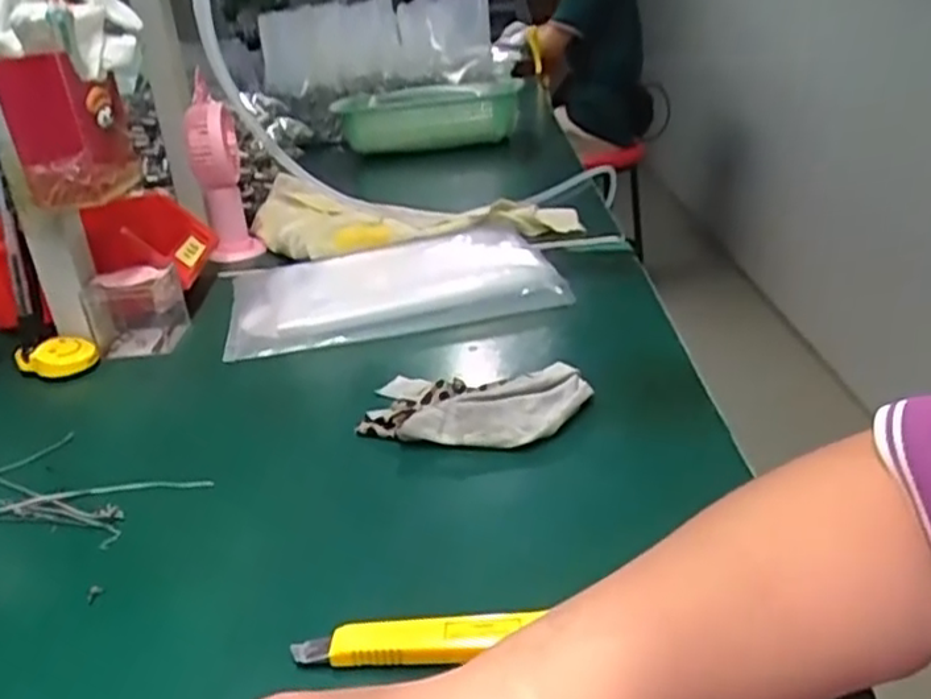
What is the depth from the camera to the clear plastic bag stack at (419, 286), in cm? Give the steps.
Edge pixels: (225, 341), (565, 279)
Real span across the view ≈ 28.5 cm
Apparent span = √((565 - 225)² + (341 - 279)²) = 346 px
Focal length ≈ 800 px
Depth = focal length × real span / apparent span = 800 × 28.5 / 346 = 65.9 cm
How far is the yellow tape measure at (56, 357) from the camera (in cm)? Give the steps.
Edge pixels: (19, 370), (96, 345)
Real span across the view ≈ 6.1 cm
Apparent span = √((96 - 19)² + (370 - 345)²) = 81 px
Depth = focal length × real span / apparent span = 800 × 6.1 / 81 = 60.2 cm
